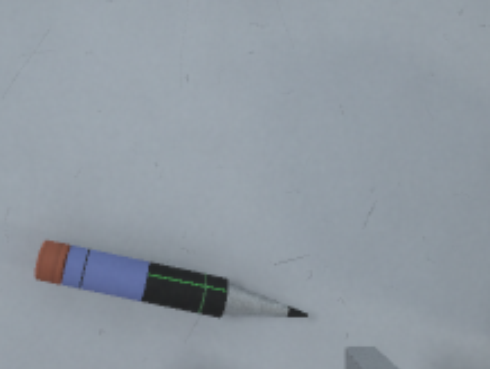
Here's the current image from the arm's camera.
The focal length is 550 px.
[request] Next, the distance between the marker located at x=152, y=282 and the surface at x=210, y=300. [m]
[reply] About 0.024 meters, straight-line.
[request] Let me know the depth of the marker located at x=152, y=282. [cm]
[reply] Estimated at 21.5 centimeters.
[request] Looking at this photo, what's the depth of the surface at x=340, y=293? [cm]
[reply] About 24.7 centimeters from the camera.
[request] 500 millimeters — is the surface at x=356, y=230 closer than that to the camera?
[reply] Yes.
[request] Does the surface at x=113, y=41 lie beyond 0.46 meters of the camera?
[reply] No.
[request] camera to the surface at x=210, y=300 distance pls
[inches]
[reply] Close to 8.6 inches.
